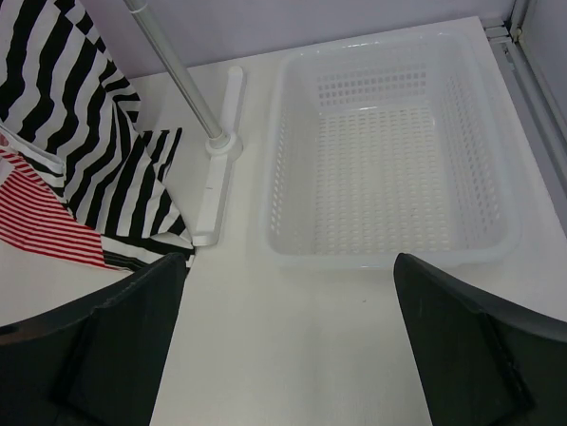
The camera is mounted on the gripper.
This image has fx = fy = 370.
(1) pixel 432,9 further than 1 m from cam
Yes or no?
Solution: no
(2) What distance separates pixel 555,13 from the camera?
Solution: around 0.547 m
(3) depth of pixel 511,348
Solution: around 0.071 m
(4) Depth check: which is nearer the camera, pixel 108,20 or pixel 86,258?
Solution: pixel 86,258
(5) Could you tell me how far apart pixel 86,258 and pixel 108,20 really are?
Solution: around 0.456 m
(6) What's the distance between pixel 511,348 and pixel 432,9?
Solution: around 0.753 m
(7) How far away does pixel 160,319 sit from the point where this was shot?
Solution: around 0.125 m
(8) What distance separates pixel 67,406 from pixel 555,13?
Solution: around 0.738 m
